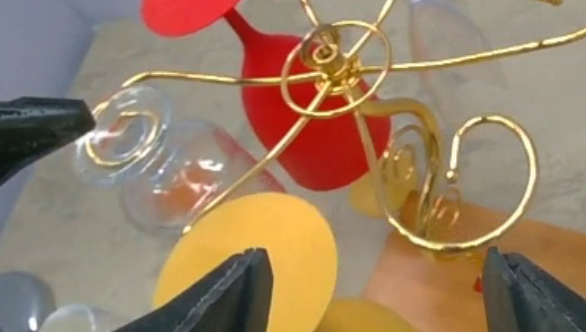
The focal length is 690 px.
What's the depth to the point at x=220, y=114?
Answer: 83.7 cm
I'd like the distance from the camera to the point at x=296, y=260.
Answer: 25.5 cm
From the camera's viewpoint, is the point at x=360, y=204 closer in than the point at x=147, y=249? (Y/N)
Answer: Y
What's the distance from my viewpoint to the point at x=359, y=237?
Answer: 65.8 cm
